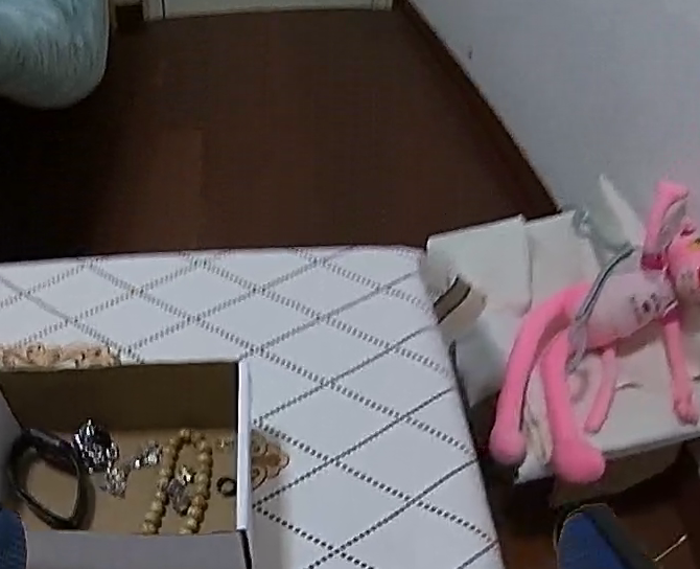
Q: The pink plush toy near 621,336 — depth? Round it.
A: 33in
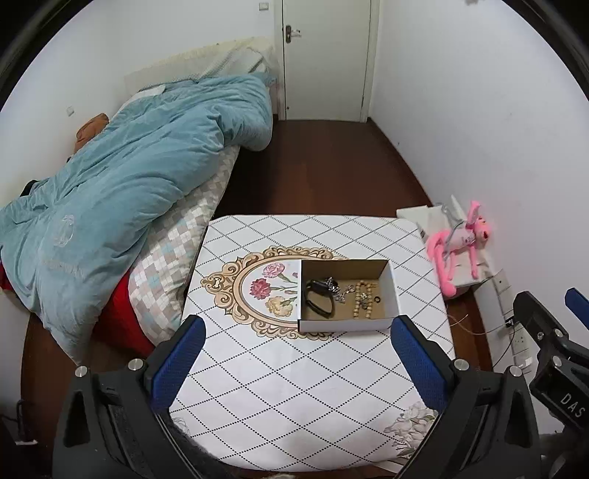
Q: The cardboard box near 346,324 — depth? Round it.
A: 14in
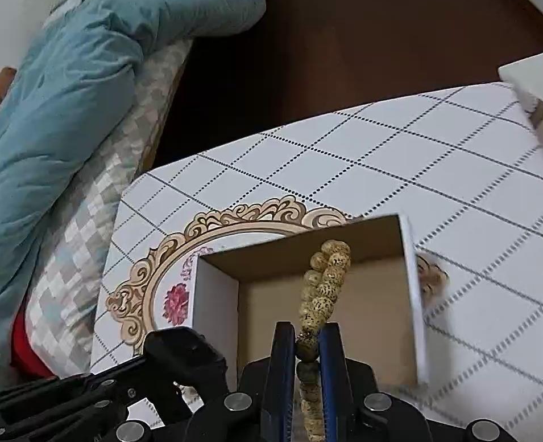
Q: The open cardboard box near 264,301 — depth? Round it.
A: 13in
